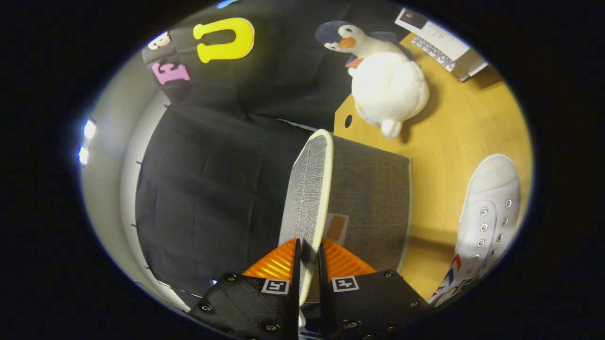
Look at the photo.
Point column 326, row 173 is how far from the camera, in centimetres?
The depth is 12.9 cm.
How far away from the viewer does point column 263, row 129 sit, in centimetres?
97.9 cm, roughly.
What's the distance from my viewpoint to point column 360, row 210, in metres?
Estimated at 0.161 m.
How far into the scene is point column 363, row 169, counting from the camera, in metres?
Roughly 0.173 m from the viewpoint.
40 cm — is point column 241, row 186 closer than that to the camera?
Nope
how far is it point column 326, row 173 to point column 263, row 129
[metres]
Straight line: 0.975 m.
